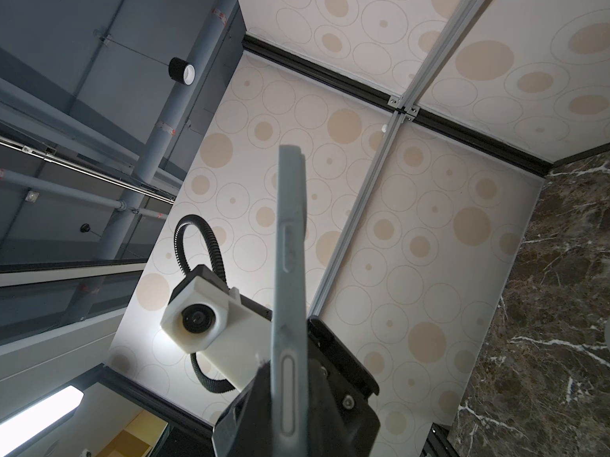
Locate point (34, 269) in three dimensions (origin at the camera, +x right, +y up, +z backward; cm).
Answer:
(-170.3, -24.3, -157.2)

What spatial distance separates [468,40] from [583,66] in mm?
199

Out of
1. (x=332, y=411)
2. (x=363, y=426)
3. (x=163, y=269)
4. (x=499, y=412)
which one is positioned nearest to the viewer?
(x=332, y=411)

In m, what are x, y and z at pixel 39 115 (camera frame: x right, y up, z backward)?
(-1.759, 0.697, -1.644)

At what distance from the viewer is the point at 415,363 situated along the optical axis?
762 millimetres

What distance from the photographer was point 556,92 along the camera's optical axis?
573 mm

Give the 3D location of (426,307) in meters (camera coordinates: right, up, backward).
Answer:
(0.341, -0.209, -0.772)

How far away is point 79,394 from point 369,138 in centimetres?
99.1

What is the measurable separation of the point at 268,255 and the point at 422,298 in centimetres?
45.6

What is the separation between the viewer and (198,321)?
0.17m

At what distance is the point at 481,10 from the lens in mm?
472

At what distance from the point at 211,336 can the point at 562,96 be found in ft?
2.59

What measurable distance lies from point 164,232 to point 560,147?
1095mm

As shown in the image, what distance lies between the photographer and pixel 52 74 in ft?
6.40

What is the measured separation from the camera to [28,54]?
1764mm

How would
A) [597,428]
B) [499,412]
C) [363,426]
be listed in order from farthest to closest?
[499,412], [597,428], [363,426]

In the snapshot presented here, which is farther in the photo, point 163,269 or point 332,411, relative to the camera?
point 163,269

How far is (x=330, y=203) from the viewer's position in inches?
31.20

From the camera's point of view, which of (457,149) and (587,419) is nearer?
(587,419)

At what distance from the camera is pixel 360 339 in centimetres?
76.7

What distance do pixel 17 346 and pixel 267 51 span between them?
96.64 inches

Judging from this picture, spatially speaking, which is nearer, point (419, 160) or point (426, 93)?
point (426, 93)

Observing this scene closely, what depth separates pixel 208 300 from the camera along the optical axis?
17.0 centimetres
